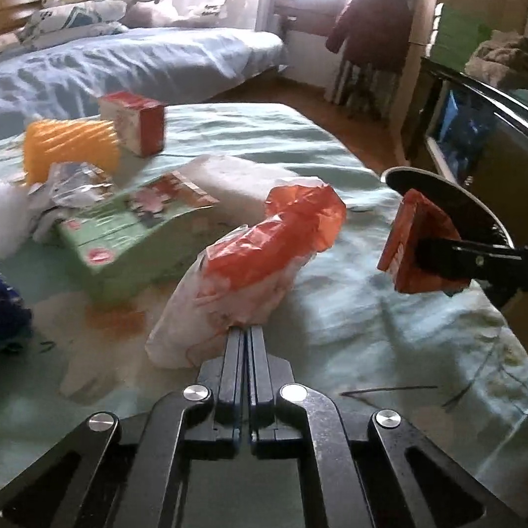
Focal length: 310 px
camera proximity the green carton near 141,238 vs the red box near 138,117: the green carton
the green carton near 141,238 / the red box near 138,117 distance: 15.4 cm
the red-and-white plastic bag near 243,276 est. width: 4.0 cm
